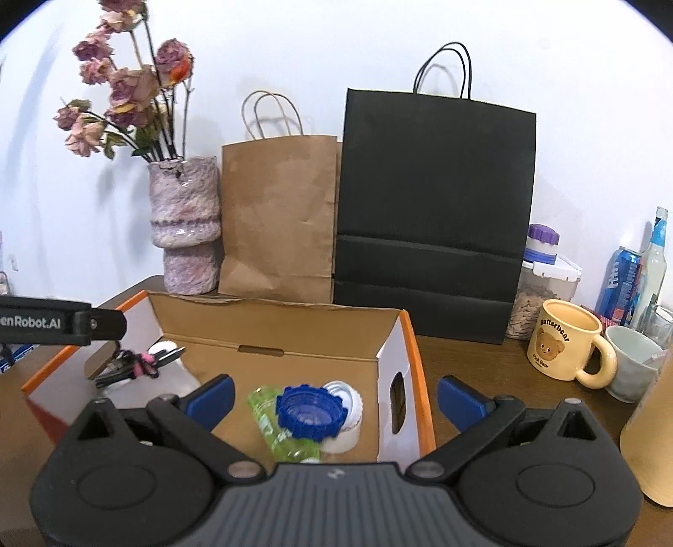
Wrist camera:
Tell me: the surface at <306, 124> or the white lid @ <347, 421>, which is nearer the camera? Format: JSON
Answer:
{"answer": "white lid @ <347, 421>"}
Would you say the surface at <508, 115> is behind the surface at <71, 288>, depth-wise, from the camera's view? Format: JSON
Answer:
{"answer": false}
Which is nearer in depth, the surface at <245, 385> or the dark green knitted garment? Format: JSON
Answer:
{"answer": null}
